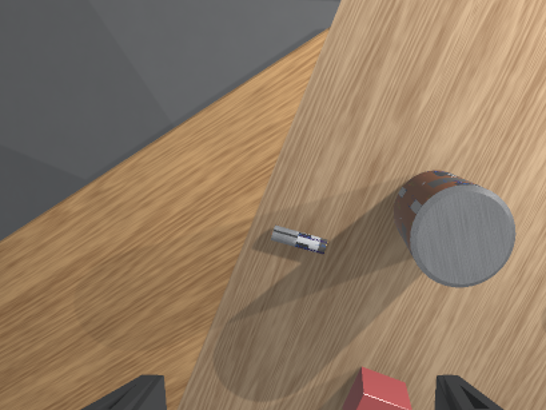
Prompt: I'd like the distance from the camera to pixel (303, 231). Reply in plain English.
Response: The camera sees pixel (303, 231) at a depth of 42.6 cm.

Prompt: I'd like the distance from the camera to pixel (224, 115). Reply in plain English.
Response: The camera sees pixel (224, 115) at a depth of 41.9 cm.

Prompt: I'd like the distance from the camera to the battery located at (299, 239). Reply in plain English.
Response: The camera sees the battery located at (299, 239) at a depth of 41.3 cm.

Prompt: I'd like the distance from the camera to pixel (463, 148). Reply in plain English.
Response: The camera sees pixel (463, 148) at a depth of 39.2 cm.

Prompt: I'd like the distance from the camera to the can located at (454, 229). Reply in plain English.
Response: The camera sees the can located at (454, 229) at a depth of 29.7 cm.

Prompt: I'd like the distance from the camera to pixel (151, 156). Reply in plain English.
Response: The camera sees pixel (151, 156) at a depth of 43.5 cm.

